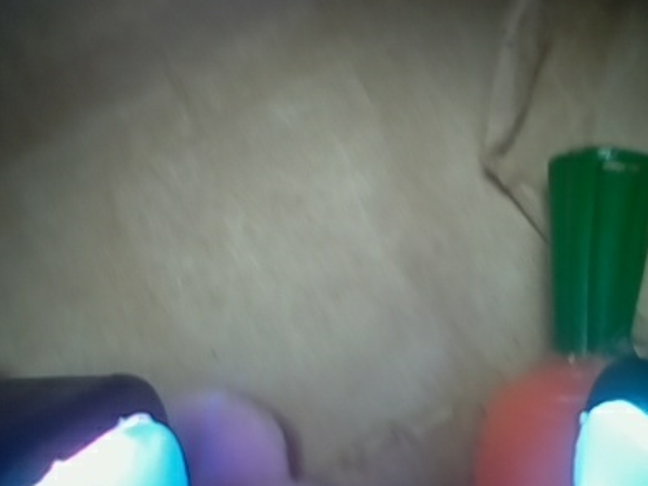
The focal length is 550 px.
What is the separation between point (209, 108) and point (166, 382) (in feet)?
0.15

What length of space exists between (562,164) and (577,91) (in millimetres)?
14

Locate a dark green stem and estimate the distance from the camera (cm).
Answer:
(604, 248), 8.8 cm

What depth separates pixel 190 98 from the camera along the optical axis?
0.317ft

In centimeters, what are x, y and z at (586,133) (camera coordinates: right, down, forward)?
(4.6, -1.9, 9.2)

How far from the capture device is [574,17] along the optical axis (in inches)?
3.69

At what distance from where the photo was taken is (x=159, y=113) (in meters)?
0.10

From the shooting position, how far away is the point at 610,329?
0.09 meters

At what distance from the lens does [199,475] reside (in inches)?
3.49

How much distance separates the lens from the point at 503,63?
0.312ft

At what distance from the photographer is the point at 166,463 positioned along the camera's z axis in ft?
0.27

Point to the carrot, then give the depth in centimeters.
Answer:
[531, 478], 8.5 centimeters

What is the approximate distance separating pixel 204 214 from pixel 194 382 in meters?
0.03

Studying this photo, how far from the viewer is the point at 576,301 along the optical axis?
0.289 feet

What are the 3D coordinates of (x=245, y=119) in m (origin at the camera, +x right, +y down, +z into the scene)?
(-0.014, -0.022, 0.096)

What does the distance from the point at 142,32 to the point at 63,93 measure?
0.057ft
